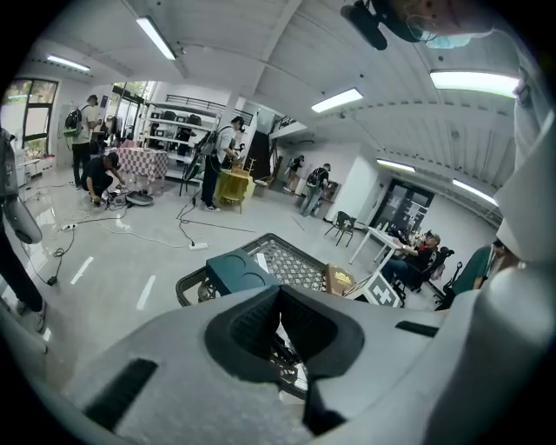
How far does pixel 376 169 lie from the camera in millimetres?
3978

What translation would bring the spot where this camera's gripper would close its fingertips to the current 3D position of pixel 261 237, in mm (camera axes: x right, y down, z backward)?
(-103, 38, -644)

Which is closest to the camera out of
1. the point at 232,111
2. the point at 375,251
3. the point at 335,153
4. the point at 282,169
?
the point at 232,111

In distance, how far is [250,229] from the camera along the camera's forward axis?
2.147 m

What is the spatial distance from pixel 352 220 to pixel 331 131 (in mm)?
2983

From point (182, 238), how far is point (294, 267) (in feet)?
4.622

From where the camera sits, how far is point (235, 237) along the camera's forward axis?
178.0 centimetres

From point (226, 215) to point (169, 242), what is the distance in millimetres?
1136

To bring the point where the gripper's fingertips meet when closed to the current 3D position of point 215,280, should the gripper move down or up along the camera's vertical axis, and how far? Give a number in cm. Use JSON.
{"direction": "down", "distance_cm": 13.0}

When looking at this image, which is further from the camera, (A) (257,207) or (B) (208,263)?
(A) (257,207)

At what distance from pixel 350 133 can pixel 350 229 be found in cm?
283.1

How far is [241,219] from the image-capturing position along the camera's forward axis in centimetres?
231.0

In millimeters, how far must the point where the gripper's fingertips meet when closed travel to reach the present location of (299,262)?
616

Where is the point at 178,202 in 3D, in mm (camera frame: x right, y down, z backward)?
(-1771, -340, -1994)

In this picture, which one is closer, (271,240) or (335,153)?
(271,240)

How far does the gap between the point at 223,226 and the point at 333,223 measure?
356.9 centimetres

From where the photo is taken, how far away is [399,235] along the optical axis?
7.027 ft

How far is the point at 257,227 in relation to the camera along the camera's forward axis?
2.285 metres

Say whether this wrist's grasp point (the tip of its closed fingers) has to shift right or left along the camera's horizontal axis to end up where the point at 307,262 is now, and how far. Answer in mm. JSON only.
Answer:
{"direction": "right", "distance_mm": 155}

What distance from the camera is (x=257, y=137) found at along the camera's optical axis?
731.9 centimetres

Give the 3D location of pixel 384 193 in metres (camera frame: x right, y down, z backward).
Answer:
(4.579, -1.239, -4.703)

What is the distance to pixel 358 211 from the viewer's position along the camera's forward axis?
181.36 inches

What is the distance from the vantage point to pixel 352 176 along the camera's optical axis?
3760 millimetres

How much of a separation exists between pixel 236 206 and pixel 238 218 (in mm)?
555

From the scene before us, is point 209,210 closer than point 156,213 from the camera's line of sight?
No

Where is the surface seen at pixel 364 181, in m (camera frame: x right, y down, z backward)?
(3.022, -1.436, -4.023)

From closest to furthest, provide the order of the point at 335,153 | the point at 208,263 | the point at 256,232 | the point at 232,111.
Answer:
the point at 208,263 < the point at 256,232 < the point at 232,111 < the point at 335,153
